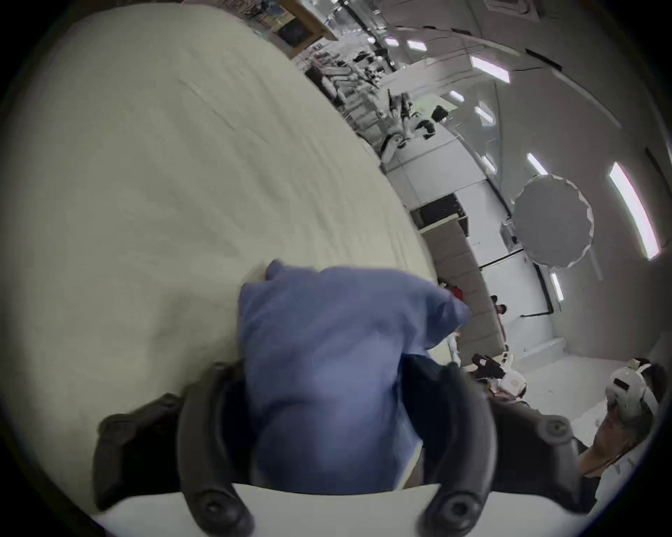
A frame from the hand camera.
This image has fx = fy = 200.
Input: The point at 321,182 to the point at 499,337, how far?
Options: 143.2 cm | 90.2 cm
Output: 143.2 cm
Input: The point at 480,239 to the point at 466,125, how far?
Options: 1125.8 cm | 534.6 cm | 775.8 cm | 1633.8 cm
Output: 534.6 cm
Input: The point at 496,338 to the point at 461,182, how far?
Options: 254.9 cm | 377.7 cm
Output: 254.9 cm
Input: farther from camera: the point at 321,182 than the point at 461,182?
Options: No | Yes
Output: No
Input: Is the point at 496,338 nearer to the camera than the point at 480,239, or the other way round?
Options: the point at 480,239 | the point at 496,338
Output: the point at 496,338
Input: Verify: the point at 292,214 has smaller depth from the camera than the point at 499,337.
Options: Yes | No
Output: Yes
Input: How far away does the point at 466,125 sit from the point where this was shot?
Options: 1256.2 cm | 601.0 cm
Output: 601.0 cm
